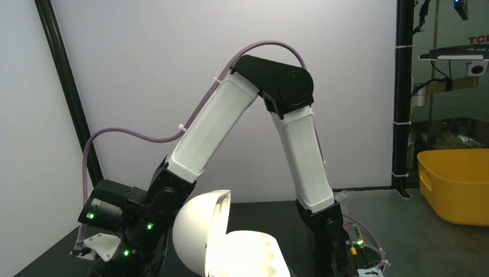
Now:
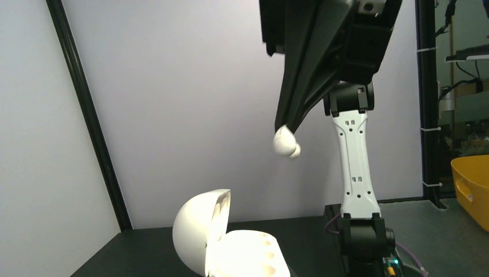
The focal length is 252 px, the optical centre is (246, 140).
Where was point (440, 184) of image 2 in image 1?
[406, 175]
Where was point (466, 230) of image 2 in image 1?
[424, 217]
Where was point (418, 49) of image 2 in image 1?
[397, 45]
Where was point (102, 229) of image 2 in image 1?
[81, 207]
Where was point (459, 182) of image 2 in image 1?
[422, 174]
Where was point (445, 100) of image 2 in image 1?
[417, 96]
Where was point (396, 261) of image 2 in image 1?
[359, 242]
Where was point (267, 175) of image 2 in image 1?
[247, 159]
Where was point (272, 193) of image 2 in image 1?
[251, 177]
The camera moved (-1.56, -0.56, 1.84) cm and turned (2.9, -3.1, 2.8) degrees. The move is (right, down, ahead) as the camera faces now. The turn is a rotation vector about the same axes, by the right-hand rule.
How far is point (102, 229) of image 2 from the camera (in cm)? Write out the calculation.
Same point in image 1: (81, 207)
Lens distortion: small
Corrected for the turn = (81, 207) rotated by (-2.9, 3.1, -2.8) degrees = (101, 226)
Shift in y = 226 - 229 = -3 px, too small to triangulate
Depth ≈ 84.2 cm
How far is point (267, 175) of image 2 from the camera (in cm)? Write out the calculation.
Same point in image 1: (247, 159)
Lens distortion: small
Corrected for the turn = (247, 159) rotated by (-2.9, 3.1, -2.8) degrees = (262, 172)
Shift in x = 262 - 267 = -5 px, too small to triangulate
Depth ≈ 79.2 cm
